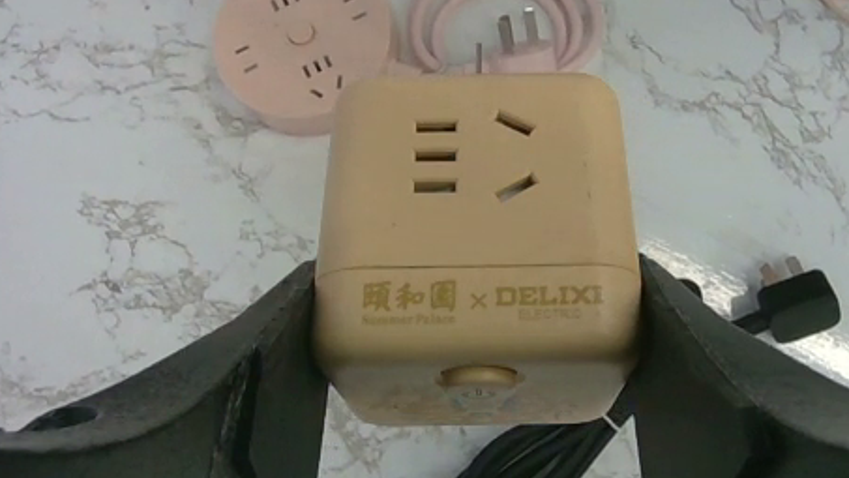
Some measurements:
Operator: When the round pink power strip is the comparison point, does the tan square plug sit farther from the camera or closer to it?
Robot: closer
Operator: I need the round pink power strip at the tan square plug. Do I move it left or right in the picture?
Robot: right
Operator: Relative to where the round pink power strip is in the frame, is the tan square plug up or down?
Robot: down
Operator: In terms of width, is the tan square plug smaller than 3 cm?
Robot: No
